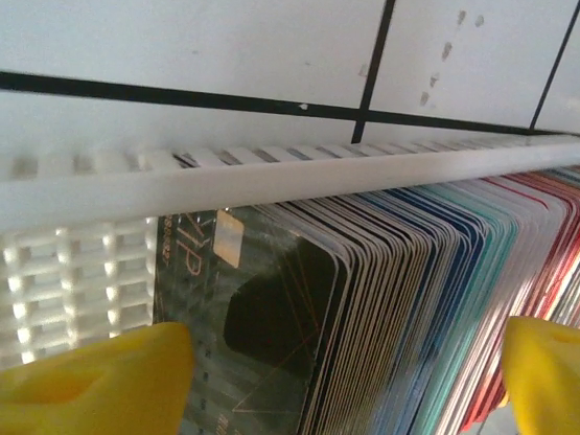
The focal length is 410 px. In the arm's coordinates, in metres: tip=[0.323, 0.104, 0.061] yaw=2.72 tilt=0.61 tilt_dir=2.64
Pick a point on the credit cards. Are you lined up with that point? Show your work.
Credit cards: pixel (418, 289)
Going straight down, the gripper lands at: (343, 340)
Gap right in the picture ≈ 0.013 m
Gap up in the picture ≈ 0.015 m
Picture right, in the arm's axes = (cos(yaw), sin(yaw)) = (cos(2.72), sin(2.72)) = (-0.912, 0.409)
Picture up, in the arm's axes = (-sin(yaw), cos(yaw)) = (-0.409, -0.912)
Move = gap right × picture right + gap up × picture up = 0.013 × (-0.912, 0.409) + 0.015 × (-0.409, -0.912) = (-0.018, -0.008) m
New position = tip + move = (0.323, 0.104) + (-0.018, -0.008) = (0.305, 0.096) m
Length of the move = √((-0.018)² + (-0.008)²) = 0.01970 m
Lined up (within 0.02 m)? 0.01970 < 0.02, so yes
